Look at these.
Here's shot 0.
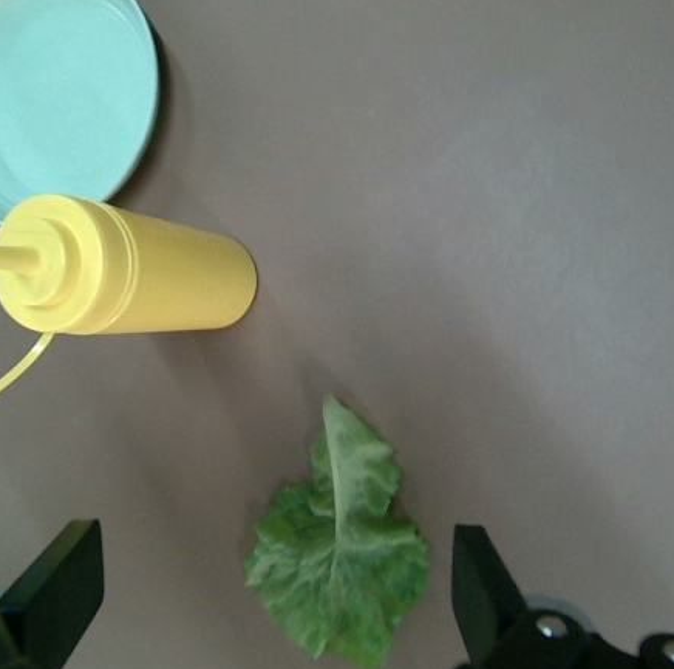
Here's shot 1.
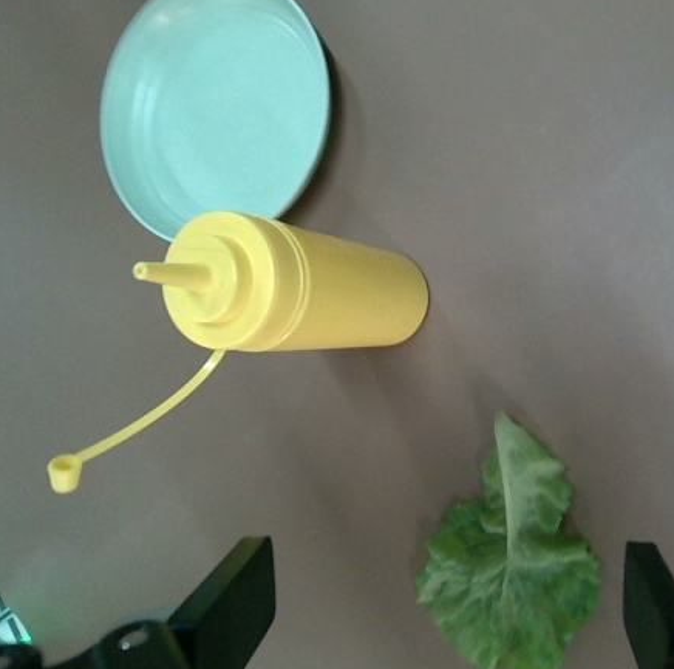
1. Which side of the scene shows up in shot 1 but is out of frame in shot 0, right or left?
Left
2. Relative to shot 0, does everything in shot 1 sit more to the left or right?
Right
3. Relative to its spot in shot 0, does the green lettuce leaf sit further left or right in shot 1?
Right
